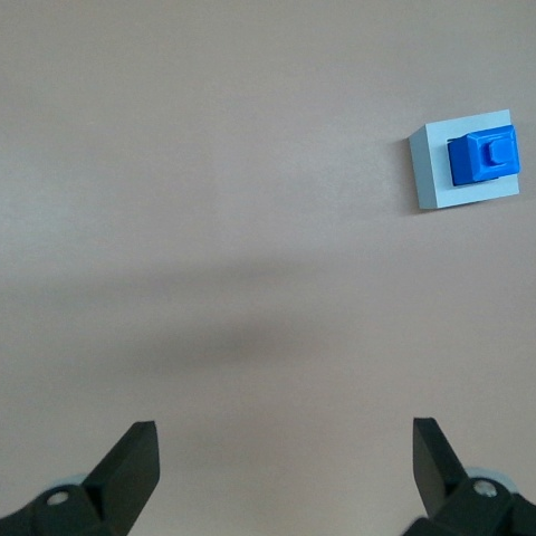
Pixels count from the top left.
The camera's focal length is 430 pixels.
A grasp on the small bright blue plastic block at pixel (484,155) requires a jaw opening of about 2.5 inches.
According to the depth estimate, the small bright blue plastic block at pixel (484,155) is 16.7 inches from the camera.
